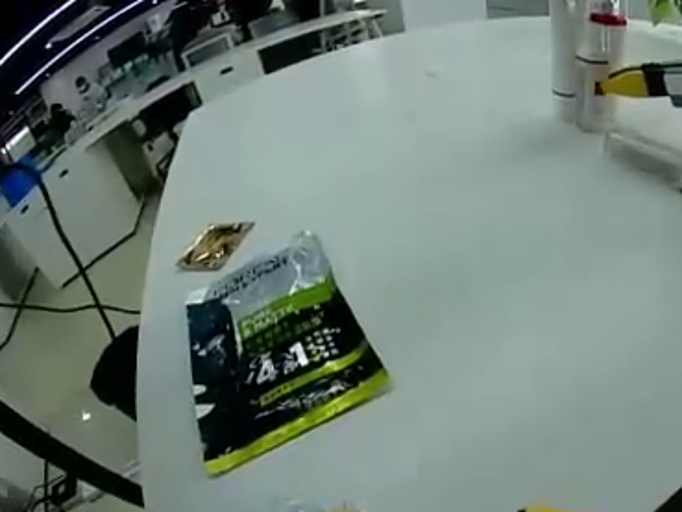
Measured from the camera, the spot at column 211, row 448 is 193 mm away.
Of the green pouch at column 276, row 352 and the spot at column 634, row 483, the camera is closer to the spot at column 634, row 483.
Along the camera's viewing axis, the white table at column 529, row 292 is 204 mm out.
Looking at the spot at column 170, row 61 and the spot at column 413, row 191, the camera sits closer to the spot at column 413, row 191.
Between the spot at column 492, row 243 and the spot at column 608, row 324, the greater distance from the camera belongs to the spot at column 492, row 243.
